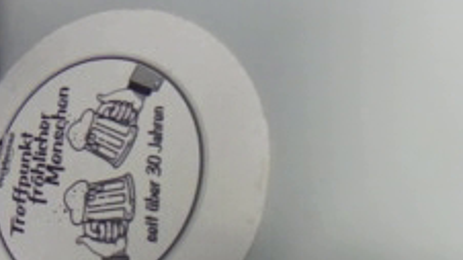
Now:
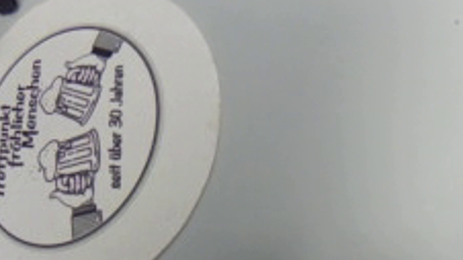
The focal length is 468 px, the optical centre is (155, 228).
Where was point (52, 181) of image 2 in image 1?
[79, 224]
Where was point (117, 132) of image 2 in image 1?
[155, 180]
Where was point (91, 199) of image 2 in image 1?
[123, 250]
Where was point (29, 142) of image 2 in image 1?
[54, 178]
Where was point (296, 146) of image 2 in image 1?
[346, 214]
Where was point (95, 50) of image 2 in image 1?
[131, 85]
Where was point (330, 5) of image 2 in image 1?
[388, 65]
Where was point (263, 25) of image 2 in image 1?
[317, 80]
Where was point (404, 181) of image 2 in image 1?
[449, 257]
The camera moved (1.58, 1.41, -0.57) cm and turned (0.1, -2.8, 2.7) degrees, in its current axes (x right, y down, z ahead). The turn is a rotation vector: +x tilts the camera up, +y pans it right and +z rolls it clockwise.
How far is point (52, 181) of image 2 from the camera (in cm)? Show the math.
In image 1: (79, 224)
Lens distortion: small
Corrected for the turn = (79, 224) rotated by (-0.1, 2.8, -2.7) degrees = (102, 228)
Parallax in x = 102 - 52 = 50 px
Pixels from centre = 102 - 155 = -53 px
Depth = (focal length * move right - pixels from centre * move ahead) / parallax = (468 * 1.58 - (-53) * (-0.57)) / 50 = (739.44 - 30.21) / 50 = 709.23 / 50 = 14.2 cm
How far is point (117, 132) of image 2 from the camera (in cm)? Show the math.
In image 1: (155, 180)
Lens distortion: small
Corrected for the turn = (155, 180) rotated by (-0.1, 2.8, -2.7) degrees = (176, 180)
Parallax in x = 176 - 117 = 59 px
Pixels from centre = 176 - 155 = 21 px
Depth = (focal length * move right - pixels from centre * move ahead) / parallax = (468 * 1.58 - 21 * (-0.57)) / 59 = (739.44 - (-11.97)) / 59 = 751.41 / 59 = 12.7 cm
